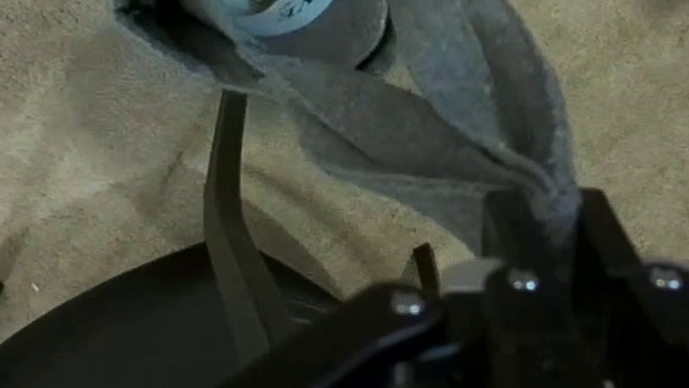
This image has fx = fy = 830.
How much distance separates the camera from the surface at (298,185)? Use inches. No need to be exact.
48 inches
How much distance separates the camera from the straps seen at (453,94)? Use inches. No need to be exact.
7 inches
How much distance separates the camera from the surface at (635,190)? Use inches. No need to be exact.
51 inches
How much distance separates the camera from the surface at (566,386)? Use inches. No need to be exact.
4 inches
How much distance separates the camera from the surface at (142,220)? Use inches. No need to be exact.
47 inches
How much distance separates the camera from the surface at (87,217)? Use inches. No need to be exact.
47 inches
